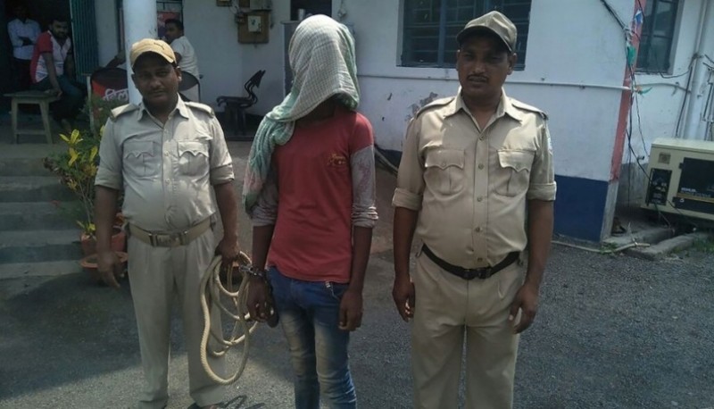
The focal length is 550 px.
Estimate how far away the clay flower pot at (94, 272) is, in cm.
444.5
